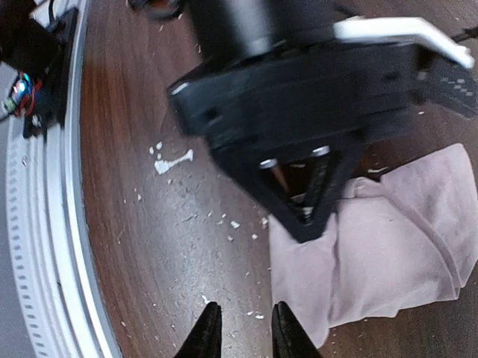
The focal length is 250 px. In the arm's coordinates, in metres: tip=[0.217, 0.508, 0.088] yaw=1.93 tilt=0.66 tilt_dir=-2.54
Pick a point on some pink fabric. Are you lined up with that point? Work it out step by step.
Pink fabric: pixel (397, 247)
Where the gripper would land, going straight down: (265, 283)
Offset right in the image ≈ 0.084 m
Offset up in the image ≈ 0.019 m
Image right, in the arm's axes = (cos(yaw), sin(yaw)) = (cos(1.93), sin(1.93)) = (-0.352, 0.936)
Image up, in the arm's axes = (-sin(yaw), cos(yaw)) = (-0.936, -0.352)
Move = offset right × image right + offset up × image up = 0.084 × (-0.352, 0.936) + 0.019 × (-0.936, -0.352) = (-0.047, 0.072) m
New position = tip + move = (0.217, 0.508) + (-0.047, 0.072) = (0.170, 0.580) m
Distance to move = √((-0.047)² + 0.072²) = 0.086 m
Lined up (within 0.02 m)? 0.086 ≥ 0.02, so no
